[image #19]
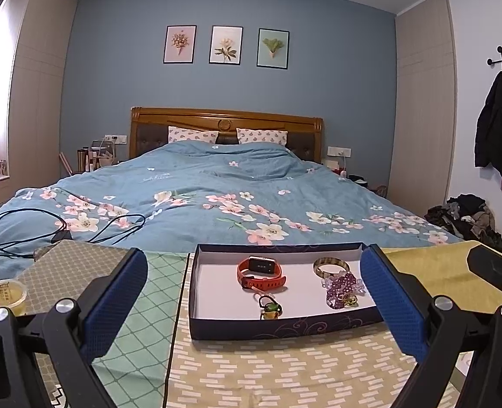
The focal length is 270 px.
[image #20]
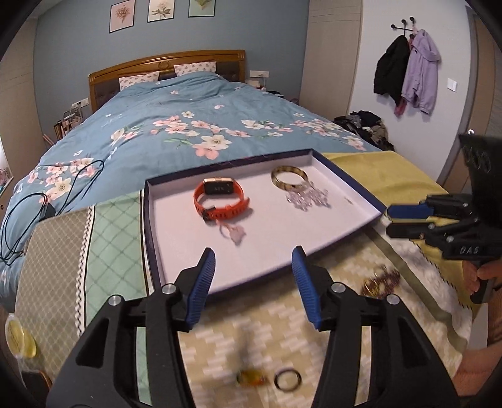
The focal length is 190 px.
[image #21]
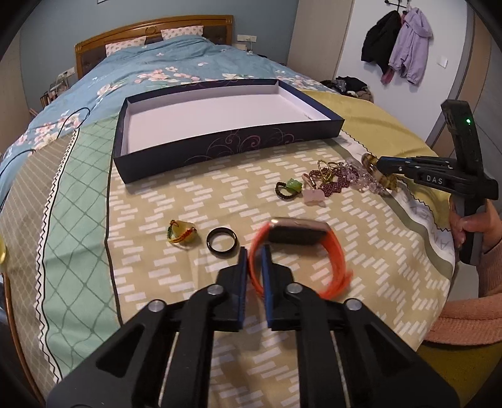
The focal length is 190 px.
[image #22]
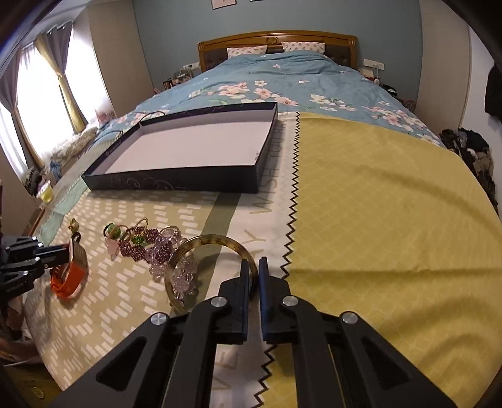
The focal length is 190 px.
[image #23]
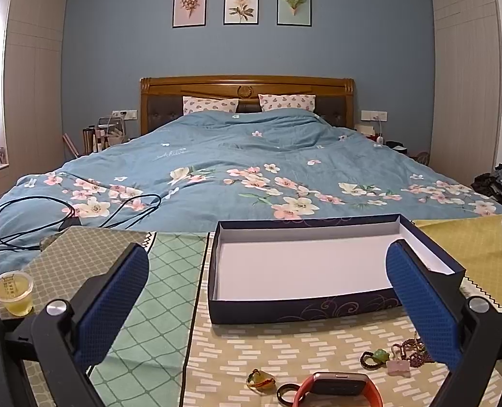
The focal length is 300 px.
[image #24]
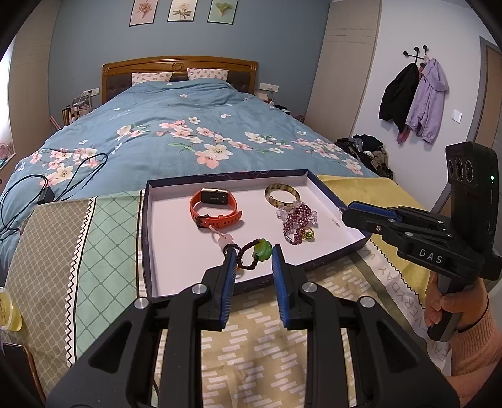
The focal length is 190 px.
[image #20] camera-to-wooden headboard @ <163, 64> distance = 5 ft
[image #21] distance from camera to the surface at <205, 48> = 4 ft
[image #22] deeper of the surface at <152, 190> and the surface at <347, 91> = the surface at <347, 91>
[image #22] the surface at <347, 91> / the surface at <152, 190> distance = 3 ft
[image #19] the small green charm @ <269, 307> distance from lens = 1 ft
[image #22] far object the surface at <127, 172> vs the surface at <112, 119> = the surface at <112, 119>
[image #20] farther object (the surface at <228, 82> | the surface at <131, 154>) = the surface at <228, 82>
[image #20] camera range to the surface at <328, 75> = 6 ft
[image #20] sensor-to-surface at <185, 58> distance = 5 ft
